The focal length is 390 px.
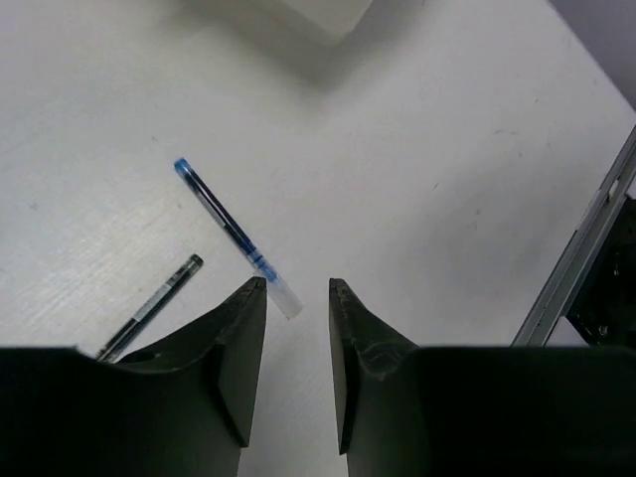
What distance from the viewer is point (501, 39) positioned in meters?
0.453

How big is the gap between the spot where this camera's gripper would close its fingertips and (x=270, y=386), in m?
0.157

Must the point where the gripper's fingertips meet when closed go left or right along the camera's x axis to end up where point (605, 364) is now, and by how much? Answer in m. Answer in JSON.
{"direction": "right", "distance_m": 0.031}

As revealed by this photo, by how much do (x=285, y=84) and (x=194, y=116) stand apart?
86 mm

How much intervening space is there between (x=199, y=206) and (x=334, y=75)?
0.581ft

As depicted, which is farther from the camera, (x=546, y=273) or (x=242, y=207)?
(x=546, y=273)

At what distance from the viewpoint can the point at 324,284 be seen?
30.9cm

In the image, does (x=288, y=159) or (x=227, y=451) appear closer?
(x=227, y=451)

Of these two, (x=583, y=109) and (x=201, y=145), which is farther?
(x=583, y=109)

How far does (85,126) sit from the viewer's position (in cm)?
26.9

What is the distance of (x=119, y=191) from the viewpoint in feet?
0.881

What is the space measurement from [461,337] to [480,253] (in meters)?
0.084

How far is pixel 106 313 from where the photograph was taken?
250mm

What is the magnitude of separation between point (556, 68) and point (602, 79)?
8.7 centimetres

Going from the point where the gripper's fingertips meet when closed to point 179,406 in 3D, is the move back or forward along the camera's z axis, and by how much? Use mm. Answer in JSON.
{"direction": "back", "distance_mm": 94}

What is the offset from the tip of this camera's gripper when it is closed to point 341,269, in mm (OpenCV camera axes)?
(30, 6, 168)

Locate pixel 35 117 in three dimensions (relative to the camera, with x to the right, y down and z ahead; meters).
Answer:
(-0.184, -0.083, 0.258)

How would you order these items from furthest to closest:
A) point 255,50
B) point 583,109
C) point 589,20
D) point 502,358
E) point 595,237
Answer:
point 589,20 > point 583,109 > point 595,237 > point 255,50 > point 502,358

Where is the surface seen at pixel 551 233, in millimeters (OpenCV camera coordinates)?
(259, -10, 416)

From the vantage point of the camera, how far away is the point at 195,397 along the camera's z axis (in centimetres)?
6.1

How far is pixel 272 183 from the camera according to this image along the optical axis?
311 mm

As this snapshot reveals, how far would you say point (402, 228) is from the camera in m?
0.348

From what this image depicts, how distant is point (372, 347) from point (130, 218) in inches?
9.24

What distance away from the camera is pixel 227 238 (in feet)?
0.948

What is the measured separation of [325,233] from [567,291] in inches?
10.87

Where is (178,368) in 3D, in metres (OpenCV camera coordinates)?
(-0.021, 0.020, 0.063)

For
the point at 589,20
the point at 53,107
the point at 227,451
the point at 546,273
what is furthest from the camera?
the point at 589,20
